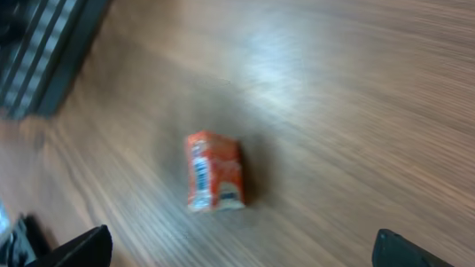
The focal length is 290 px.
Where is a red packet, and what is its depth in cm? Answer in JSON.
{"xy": [215, 177], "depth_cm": 26.1}
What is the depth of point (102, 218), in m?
0.401
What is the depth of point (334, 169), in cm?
25.1
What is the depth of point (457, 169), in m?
0.206
